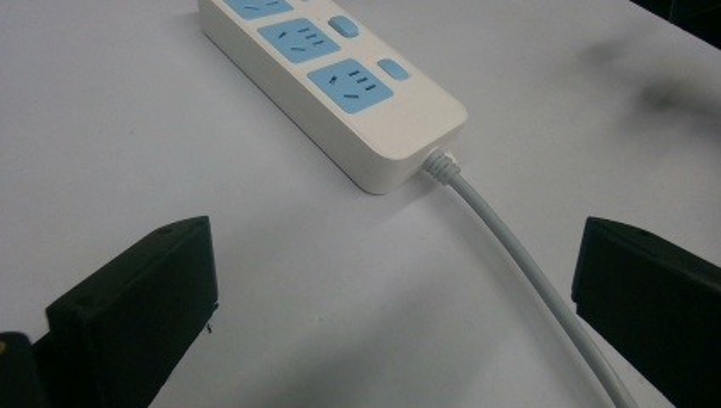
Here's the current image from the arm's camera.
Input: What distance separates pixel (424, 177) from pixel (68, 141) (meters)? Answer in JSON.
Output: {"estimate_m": 0.171}
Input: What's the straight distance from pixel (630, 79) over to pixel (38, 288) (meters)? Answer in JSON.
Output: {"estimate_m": 0.448}
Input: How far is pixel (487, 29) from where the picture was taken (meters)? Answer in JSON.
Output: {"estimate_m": 0.328}
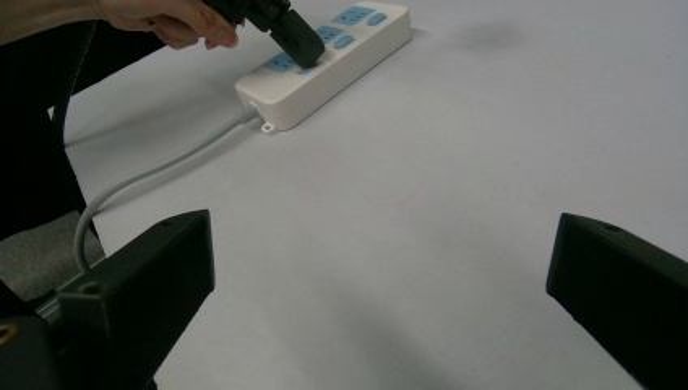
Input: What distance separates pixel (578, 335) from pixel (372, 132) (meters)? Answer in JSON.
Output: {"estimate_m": 0.172}
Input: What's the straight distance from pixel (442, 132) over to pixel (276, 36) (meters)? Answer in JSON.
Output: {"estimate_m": 0.147}
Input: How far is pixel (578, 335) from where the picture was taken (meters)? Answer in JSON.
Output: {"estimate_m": 0.140}
